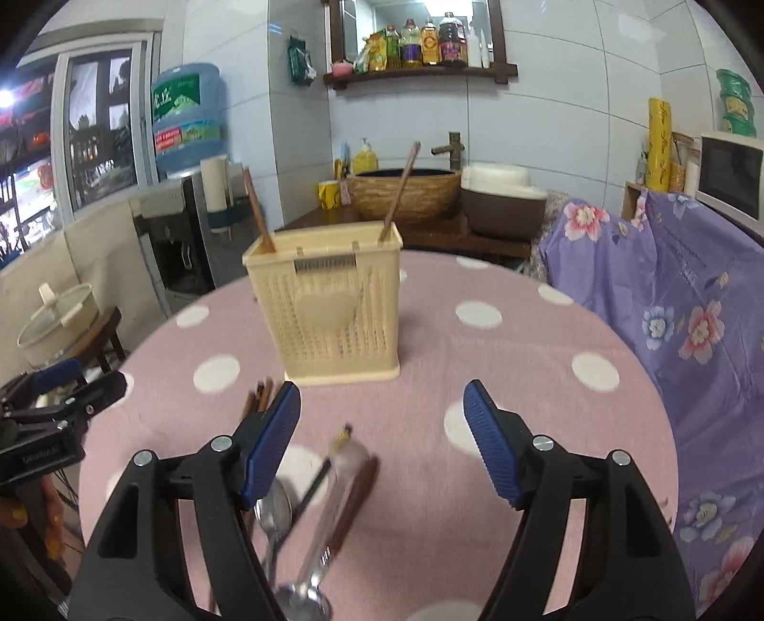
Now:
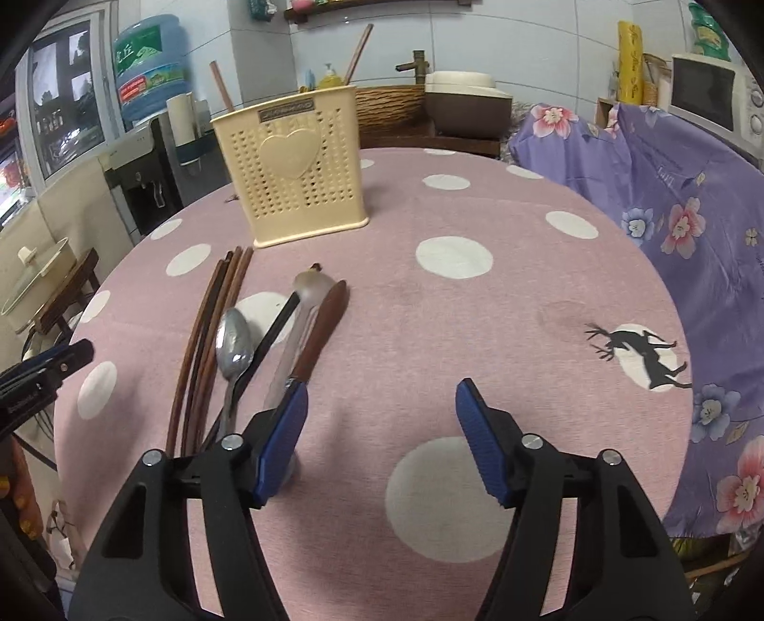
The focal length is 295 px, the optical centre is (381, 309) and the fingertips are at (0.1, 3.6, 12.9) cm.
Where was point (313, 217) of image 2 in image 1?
[346, 364]
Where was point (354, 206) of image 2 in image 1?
[388, 357]
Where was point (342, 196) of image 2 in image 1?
[376, 348]
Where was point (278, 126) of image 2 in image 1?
[315, 280]
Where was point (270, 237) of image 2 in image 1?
[301, 375]
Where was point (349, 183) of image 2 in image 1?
[385, 337]
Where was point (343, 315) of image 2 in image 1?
[373, 489]
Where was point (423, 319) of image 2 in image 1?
[445, 501]
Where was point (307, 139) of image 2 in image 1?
[344, 301]
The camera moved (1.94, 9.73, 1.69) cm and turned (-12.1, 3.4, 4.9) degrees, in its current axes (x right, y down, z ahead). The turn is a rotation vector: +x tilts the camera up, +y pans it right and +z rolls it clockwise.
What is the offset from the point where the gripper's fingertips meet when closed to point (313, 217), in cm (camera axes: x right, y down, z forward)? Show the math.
In image 1: (346, 364)
Lens distortion: too large to triangulate
Depth: about 29.9 cm
Right of the camera: about -7.3 cm
Down from the camera: about -9.9 cm
Offset = (right, down, depth) - fingertips = (-7.3, -9.9, 29.9) - (0.1, 3.6, 12.9) = (-7.4, -13.5, 17.0) cm
Between the fingers? no
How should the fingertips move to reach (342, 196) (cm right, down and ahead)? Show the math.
In image 1: (376, 348)
Lens distortion: too large to triangulate
Depth: about 28.9 cm
Right of the camera: about -4.1 cm
Down from the camera: about -11.7 cm
Offset = (right, down, depth) - fingertips = (-4.1, -11.7, 28.9) - (0.1, 3.6, 12.9) = (-4.2, -15.3, 16.0) cm
Between the fingers? no
